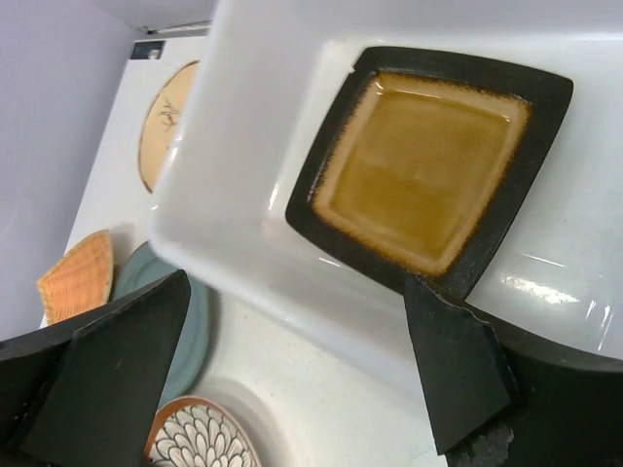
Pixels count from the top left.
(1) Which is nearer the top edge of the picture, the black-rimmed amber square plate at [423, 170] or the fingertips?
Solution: the black-rimmed amber square plate at [423, 170]
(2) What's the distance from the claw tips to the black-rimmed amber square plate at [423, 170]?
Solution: 21.9 cm
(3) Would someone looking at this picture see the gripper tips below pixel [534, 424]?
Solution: no
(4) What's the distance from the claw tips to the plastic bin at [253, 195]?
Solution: 28.1 cm
